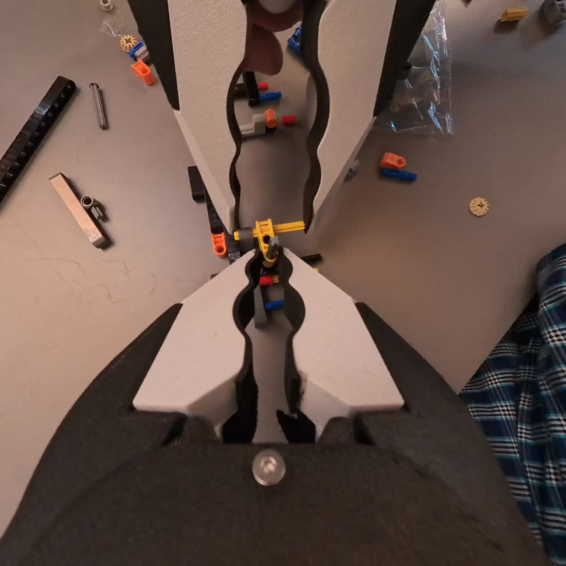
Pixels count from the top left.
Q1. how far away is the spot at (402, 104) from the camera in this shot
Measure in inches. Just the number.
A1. 7.9

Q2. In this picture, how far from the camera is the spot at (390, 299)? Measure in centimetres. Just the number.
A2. 18.0

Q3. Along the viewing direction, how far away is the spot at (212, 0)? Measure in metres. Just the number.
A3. 0.082

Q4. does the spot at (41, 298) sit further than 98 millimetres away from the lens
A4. Yes.

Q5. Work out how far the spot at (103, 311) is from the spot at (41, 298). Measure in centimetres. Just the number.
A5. 3.8

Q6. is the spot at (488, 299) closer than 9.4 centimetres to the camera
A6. No.

